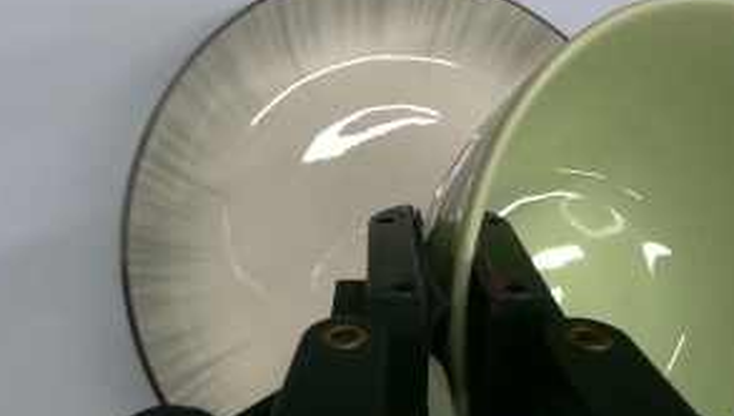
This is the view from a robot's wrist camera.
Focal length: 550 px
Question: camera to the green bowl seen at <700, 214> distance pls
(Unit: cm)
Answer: 17.6 cm

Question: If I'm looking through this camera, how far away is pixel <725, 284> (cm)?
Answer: 17.6 cm

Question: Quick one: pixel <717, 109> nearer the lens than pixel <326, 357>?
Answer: No

